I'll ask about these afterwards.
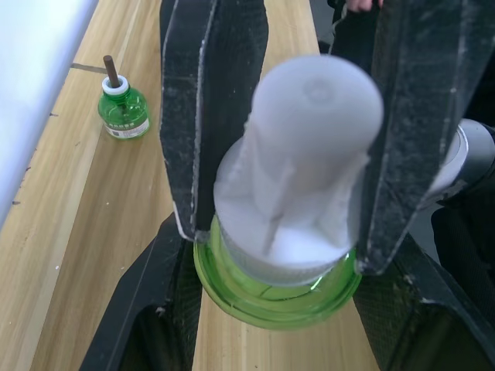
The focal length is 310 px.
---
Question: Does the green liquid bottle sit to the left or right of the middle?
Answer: left

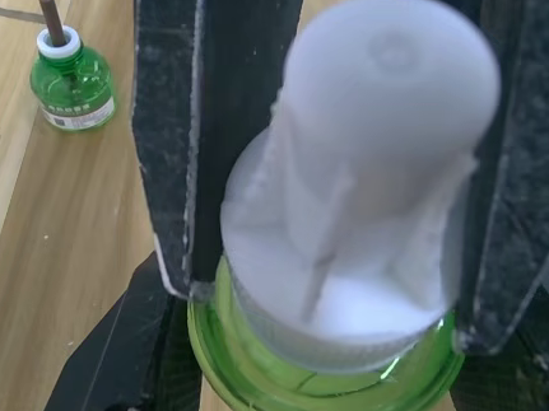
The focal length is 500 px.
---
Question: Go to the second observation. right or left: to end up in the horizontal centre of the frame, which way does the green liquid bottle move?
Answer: right

